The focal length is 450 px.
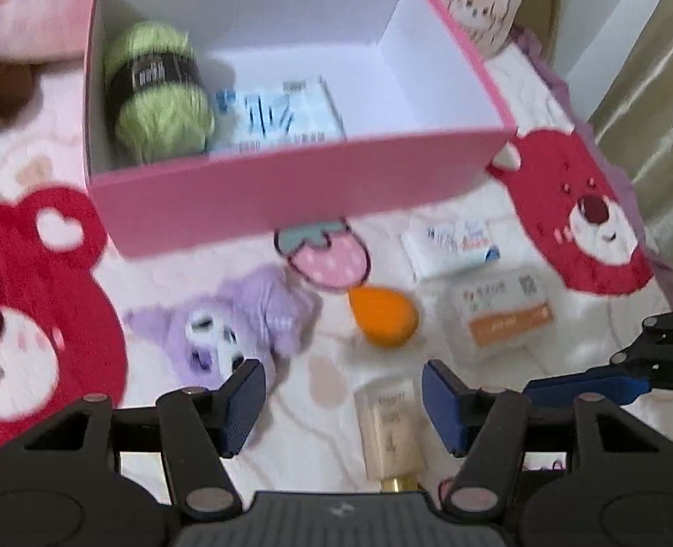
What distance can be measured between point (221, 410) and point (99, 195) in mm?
165

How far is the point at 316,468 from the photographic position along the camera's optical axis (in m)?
0.273

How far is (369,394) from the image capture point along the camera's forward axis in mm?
279

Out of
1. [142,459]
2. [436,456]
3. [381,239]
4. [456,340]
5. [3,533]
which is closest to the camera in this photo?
[3,533]

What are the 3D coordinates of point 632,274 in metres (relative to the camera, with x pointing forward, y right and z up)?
(0.405, 0.315, -0.003)

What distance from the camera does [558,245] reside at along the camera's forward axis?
39.4 cm

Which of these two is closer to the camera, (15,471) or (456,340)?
(15,471)

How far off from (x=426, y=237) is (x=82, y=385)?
273 millimetres

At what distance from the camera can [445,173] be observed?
325 mm

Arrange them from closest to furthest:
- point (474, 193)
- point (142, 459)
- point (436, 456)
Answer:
point (142, 459) → point (436, 456) → point (474, 193)

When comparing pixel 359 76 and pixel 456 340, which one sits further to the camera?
pixel 359 76

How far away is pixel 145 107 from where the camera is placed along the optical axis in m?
0.271

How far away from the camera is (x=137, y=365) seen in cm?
27.3

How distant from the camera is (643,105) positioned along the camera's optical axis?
0.594m

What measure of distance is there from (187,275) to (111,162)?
0.316 feet

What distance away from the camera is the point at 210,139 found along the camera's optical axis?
33.0cm

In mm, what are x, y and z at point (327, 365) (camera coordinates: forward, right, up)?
(305, -6, -63)

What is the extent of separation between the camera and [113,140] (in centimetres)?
28.3

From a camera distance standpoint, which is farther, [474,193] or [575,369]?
[474,193]

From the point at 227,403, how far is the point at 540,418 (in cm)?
7.4

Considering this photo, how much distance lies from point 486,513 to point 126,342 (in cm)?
27.6

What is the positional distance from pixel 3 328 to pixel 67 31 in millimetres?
243

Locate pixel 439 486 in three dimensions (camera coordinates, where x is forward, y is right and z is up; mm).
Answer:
(284, 71, -149)
